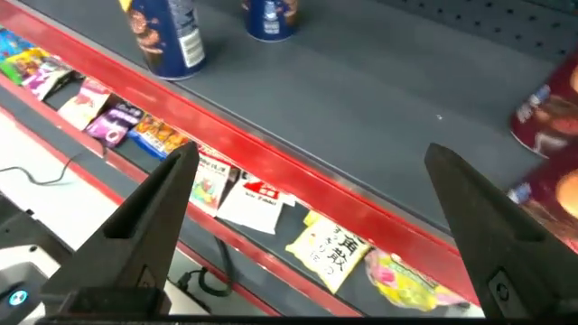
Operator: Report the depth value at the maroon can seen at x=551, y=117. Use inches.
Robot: 10.2in
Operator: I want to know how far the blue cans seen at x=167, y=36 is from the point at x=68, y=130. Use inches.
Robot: 29.8in
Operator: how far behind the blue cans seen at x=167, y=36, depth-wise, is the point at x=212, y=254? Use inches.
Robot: 29.4in
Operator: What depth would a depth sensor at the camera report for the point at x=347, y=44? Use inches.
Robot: 14.5in
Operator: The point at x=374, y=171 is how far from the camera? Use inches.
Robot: 10.4in
